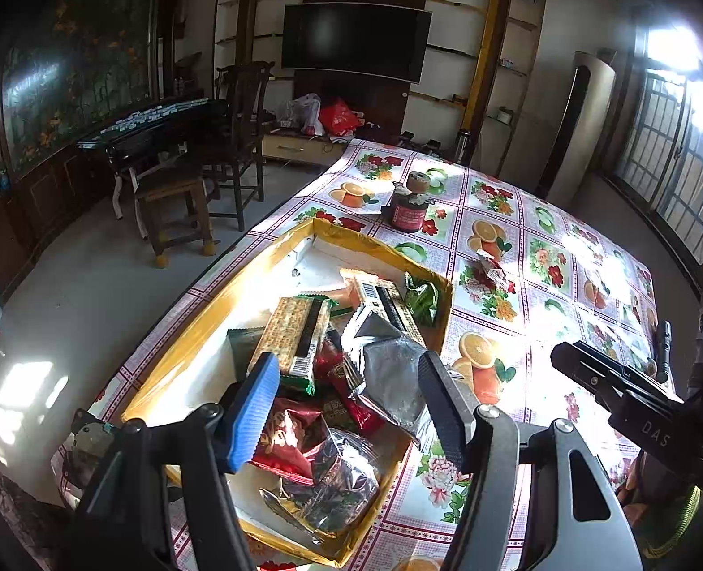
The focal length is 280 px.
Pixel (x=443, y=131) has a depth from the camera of 1.95 m.
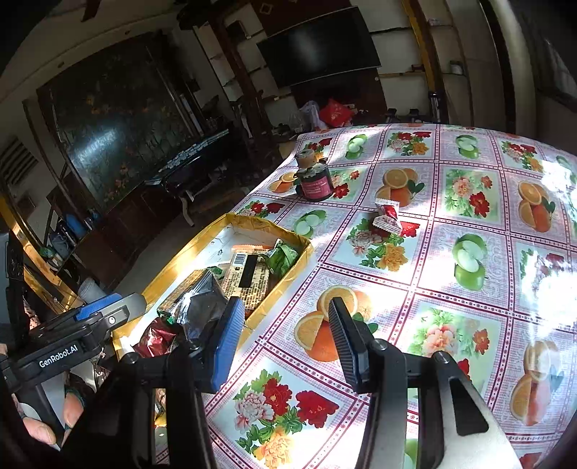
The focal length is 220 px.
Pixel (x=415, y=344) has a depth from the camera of 0.16 m.
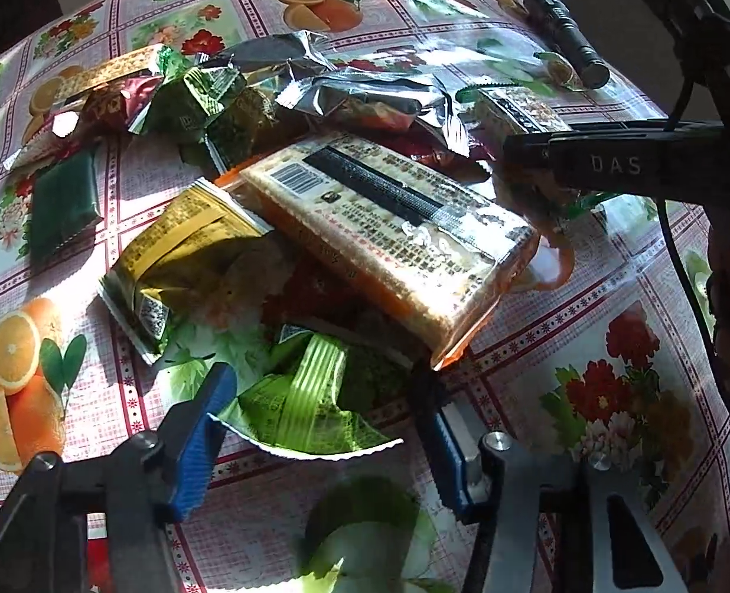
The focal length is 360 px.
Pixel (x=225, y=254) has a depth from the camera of 0.12 m.
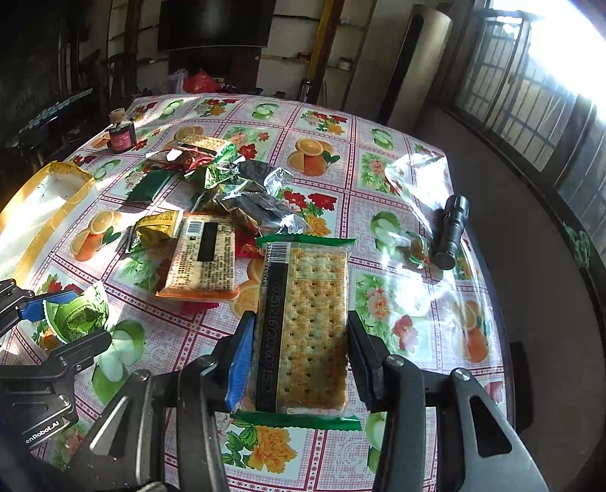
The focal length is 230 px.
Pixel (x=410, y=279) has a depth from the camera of 0.26 m.
